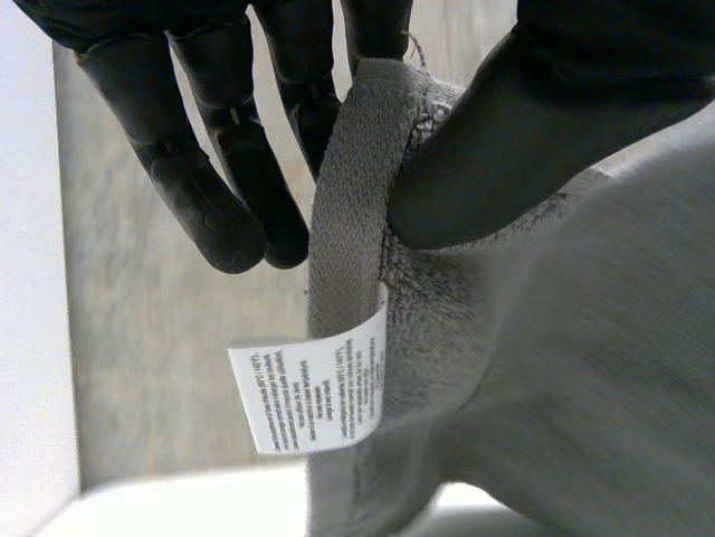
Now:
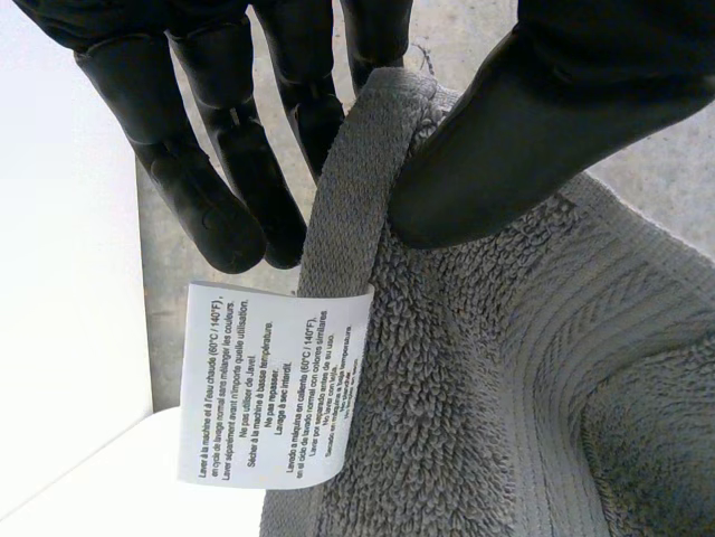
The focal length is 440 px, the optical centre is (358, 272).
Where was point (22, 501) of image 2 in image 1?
out of view
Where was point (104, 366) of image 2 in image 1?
[18, 457]
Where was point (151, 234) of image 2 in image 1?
[81, 300]
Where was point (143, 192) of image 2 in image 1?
[72, 256]
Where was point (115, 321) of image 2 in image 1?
[35, 403]
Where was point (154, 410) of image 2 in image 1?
[84, 487]
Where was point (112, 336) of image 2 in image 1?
[30, 421]
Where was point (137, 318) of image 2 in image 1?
[64, 393]
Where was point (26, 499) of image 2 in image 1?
out of view
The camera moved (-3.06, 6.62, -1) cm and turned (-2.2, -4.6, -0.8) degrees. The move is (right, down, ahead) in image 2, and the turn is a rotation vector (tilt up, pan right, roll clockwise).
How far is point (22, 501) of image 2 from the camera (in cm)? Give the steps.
In image 1: out of view, so can't triangulate
Estimated depth ~ 37.8 cm
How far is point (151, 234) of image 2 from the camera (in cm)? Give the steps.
In image 1: (81, 300)
Lens distortion: small
With the camera's turn undone = (81, 300) rotated by (2.2, 4.6, 0.8) degrees = (128, 279)
Shift in y = 279 - 234 = 45 px
Pixels from centre = 279 - 272 = 7 px
Depth = (focal length * move down - pixels from centre * move ahead) / shift = (440 * 6.62 - 7 * (-1)) / 45 = (2912.8 - (-7)) / 45 = 2919.8 / 45 = 64.9 cm
